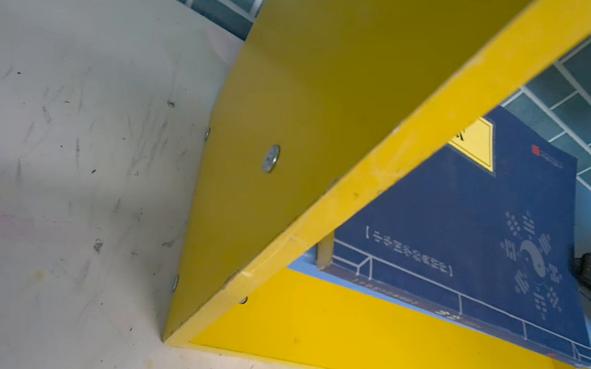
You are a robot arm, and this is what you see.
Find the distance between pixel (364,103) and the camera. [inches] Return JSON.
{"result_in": 3.6}
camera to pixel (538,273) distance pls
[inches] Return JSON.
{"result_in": 7.1}
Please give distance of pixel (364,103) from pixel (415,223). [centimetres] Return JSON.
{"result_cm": 7.5}
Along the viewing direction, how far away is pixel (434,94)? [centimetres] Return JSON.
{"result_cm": 6.9}
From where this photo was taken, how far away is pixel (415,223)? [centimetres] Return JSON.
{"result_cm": 14.8}
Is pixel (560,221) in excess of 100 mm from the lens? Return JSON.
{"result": true}
